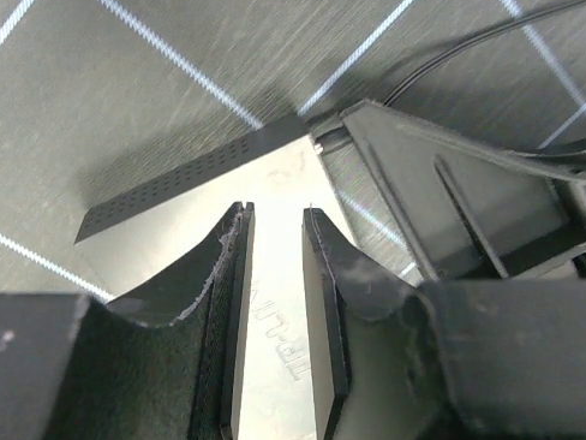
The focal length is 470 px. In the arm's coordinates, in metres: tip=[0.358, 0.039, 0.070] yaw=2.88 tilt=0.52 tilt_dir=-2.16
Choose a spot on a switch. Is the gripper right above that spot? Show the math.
Switch: at (190, 191)
Spot straight below the gripper: (261, 173)
Error right in the image ≈ -0.027 m
Error up in the image ≈ -0.007 m
Image right, in the arm's axes = (cos(yaw), sin(yaw)) = (cos(2.88), sin(2.88)) = (-0.966, 0.259)
Image up, in the arm's axes = (-sin(yaw), cos(yaw)) = (-0.259, -0.966)
Move = error right × image right + error up × image up = -0.027 × (-0.966, 0.259) + (-0.007) × (-0.259, -0.966) = (0.028, 0.000) m
Goal = tip + move = (0.358, 0.039) + (0.028, 0.000) = (0.386, 0.039) m
Length of the move = √(0.028² + 0.000²) = 0.028 m
Lined up (within 0.02 m)? 0.028 ≥ 0.02, so no
